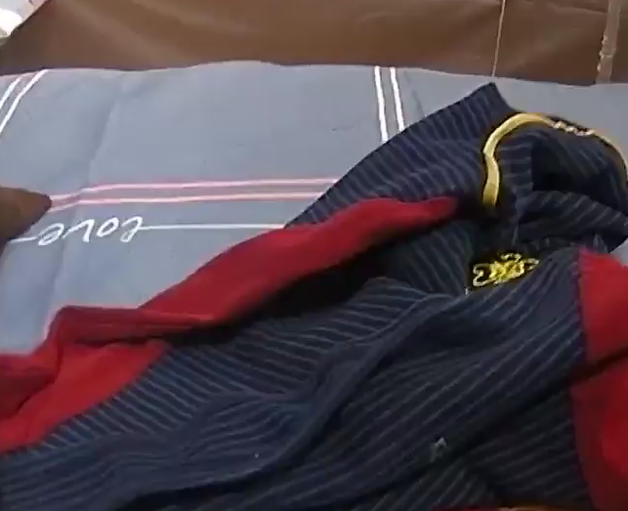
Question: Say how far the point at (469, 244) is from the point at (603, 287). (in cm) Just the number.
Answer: 7.6

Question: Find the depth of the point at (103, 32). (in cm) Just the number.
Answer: 112.0

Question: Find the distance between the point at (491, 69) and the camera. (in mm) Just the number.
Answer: 1150

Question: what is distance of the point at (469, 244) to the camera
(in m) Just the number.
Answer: 0.316

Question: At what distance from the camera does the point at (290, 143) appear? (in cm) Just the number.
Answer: 48.3

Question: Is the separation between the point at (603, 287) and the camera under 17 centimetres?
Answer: No

